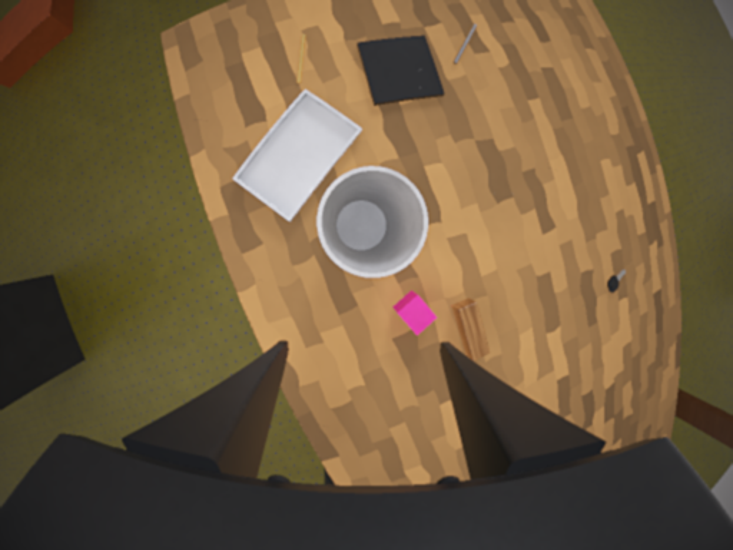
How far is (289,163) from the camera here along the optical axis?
323 mm

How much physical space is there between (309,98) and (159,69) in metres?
1.165

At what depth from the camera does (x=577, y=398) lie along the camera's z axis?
15.89 inches

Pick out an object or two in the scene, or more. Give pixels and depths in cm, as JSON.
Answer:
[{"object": "block", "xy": [414, 312], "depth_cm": 32.9}, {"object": "cup", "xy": [372, 221], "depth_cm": 33.8}, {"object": "tray", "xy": [297, 153], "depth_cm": 32.3}, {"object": "key", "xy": [614, 281], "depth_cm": 38.2}, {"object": "tile", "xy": [400, 69], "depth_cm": 31.7}]

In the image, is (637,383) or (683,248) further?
(683,248)

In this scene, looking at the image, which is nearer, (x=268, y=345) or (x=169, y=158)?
(x=268, y=345)

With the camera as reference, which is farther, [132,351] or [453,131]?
[132,351]

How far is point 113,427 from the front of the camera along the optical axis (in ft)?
3.617

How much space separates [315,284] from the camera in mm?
344

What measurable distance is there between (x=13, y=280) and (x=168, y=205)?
1.048 meters

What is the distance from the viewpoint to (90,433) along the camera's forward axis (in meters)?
1.092

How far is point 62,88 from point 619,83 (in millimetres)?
1948

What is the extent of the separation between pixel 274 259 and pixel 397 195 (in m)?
0.147

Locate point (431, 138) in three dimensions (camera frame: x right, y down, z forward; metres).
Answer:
(0.071, -0.149, 0.337)

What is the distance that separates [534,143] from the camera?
350 millimetres

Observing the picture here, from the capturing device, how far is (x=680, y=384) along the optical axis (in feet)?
4.740

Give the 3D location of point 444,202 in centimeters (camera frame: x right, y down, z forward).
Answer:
(8.4, -7.8, 34.8)

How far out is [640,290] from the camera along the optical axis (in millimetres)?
395
